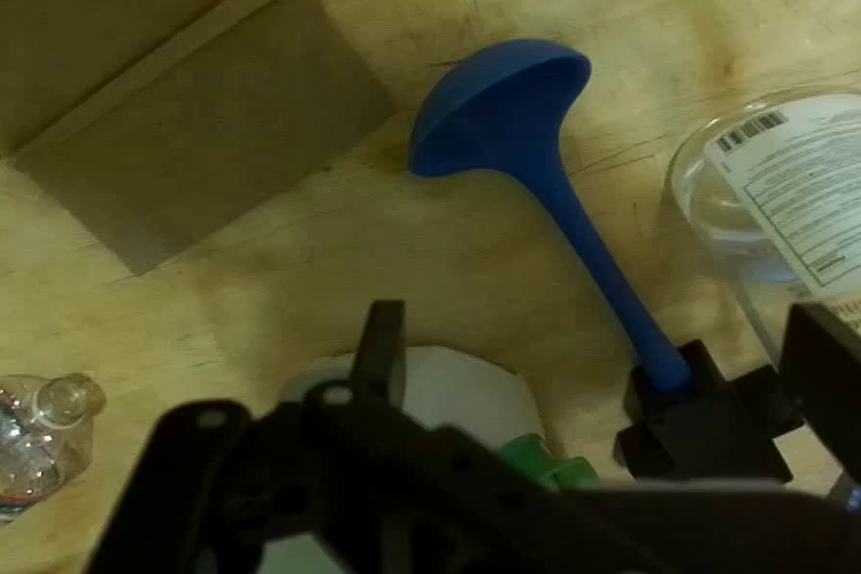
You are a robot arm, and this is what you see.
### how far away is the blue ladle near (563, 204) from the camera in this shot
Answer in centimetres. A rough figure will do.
34 centimetres

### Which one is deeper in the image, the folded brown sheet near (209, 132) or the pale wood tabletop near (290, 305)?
the pale wood tabletop

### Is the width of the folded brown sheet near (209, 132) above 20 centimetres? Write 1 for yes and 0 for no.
0

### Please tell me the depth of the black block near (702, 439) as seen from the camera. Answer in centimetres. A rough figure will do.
37 centimetres

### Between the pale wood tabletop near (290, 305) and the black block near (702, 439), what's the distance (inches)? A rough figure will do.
9 inches

